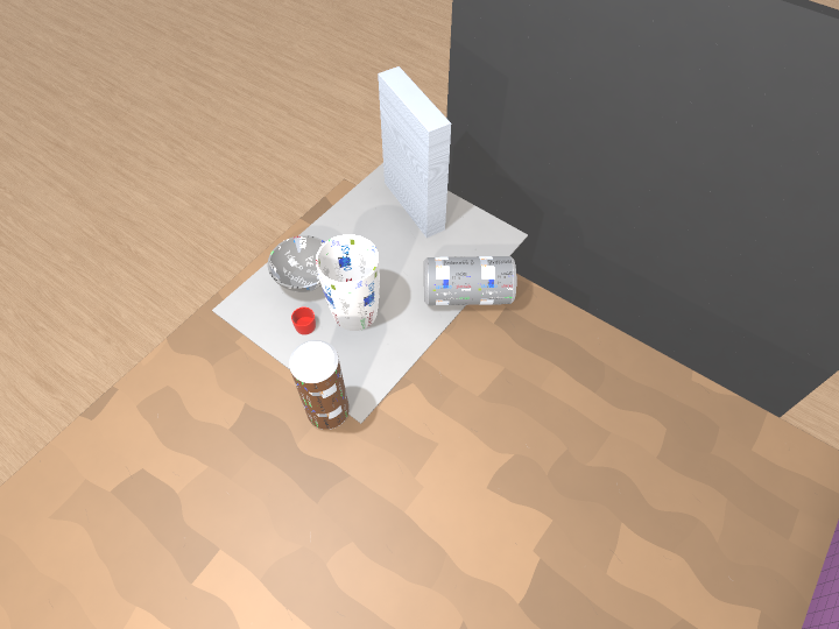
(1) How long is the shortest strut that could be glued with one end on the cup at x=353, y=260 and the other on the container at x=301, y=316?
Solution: 22 mm
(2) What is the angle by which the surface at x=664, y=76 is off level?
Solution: 90°
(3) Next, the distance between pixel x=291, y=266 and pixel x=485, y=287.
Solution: 280 mm
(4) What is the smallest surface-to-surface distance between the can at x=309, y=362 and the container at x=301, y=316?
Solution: 90 mm
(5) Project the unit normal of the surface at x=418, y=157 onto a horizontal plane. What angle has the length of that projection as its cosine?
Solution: 0°
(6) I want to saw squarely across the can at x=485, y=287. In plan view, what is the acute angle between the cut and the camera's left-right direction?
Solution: 88°
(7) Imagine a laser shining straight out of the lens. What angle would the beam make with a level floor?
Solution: 57°
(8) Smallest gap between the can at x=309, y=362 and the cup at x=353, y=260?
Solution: 85 mm
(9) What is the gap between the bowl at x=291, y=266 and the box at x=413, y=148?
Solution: 145 mm
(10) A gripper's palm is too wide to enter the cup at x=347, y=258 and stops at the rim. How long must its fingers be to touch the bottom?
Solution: 117 mm
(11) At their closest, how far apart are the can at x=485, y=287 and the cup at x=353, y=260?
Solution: 60 mm
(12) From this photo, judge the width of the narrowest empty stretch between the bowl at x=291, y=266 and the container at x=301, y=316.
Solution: 21 mm
